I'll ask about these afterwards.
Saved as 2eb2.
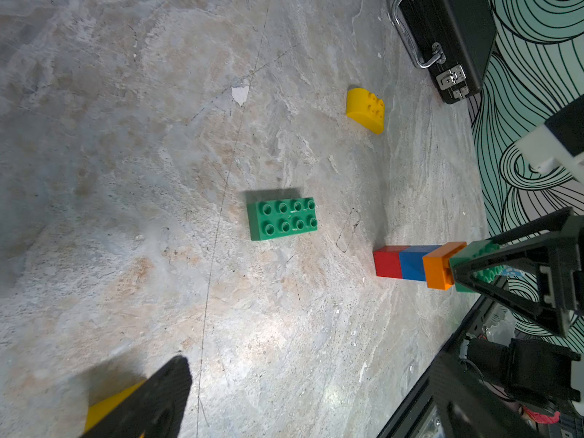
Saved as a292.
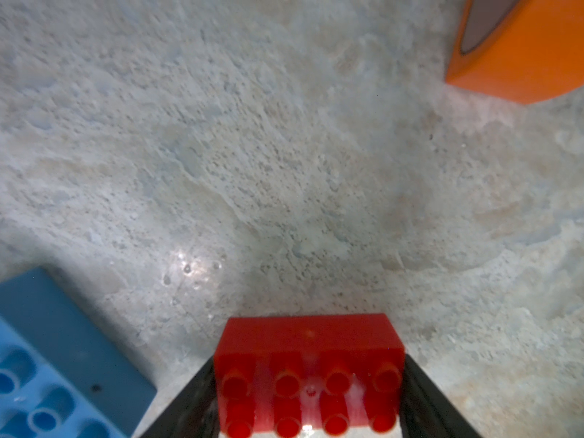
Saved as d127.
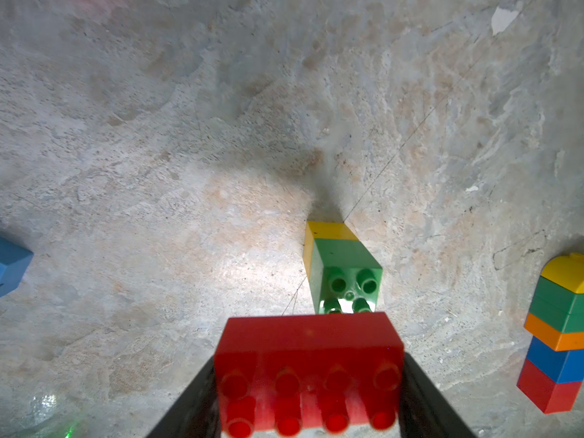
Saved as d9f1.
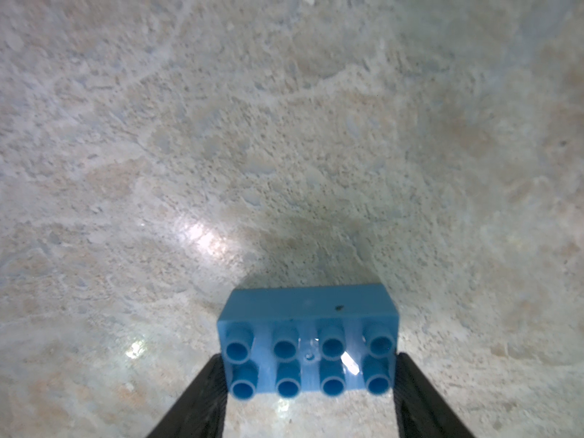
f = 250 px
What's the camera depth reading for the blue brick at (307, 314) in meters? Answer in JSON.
{"value_m": 0.085}
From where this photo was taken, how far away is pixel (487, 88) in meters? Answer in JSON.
{"value_m": 0.080}
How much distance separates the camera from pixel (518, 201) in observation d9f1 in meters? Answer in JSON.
{"value_m": 0.089}
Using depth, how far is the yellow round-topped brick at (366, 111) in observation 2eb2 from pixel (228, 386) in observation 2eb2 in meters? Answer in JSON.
{"value_m": 0.312}
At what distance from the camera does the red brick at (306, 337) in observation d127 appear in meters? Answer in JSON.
{"value_m": 0.086}
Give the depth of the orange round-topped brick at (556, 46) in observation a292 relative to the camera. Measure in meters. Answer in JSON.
{"value_m": 0.057}
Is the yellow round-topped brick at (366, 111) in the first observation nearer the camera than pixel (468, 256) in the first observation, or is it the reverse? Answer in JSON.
{"value": "pixel (468, 256) in the first observation"}
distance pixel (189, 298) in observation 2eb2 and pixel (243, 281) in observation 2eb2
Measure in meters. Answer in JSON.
{"value_m": 0.045}
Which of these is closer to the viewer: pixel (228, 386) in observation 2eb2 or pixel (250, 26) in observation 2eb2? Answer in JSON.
{"value": "pixel (228, 386) in observation 2eb2"}
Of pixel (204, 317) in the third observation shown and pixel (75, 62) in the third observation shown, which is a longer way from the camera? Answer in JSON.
{"value": "pixel (204, 317) in the third observation shown"}
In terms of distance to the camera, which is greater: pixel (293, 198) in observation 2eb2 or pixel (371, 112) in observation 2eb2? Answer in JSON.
{"value": "pixel (371, 112) in observation 2eb2"}
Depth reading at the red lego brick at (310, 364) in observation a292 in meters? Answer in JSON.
{"value_m": 0.079}
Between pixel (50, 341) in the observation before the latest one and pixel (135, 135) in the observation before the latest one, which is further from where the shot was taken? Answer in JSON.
{"value": "pixel (50, 341) in the observation before the latest one"}
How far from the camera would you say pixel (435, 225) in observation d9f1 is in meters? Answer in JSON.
{"value_m": 0.093}
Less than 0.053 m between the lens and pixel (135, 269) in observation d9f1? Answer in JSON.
{"value": false}
